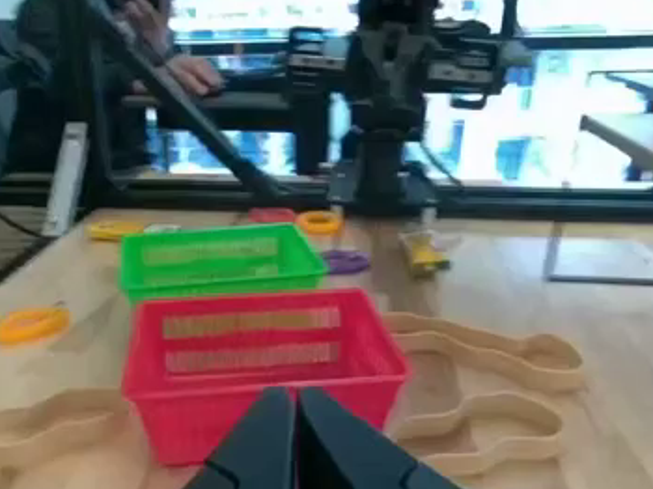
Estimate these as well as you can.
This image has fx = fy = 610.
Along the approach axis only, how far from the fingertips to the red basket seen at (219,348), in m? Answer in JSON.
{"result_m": 0.278}
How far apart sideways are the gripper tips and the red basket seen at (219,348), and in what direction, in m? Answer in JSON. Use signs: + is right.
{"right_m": -0.029}
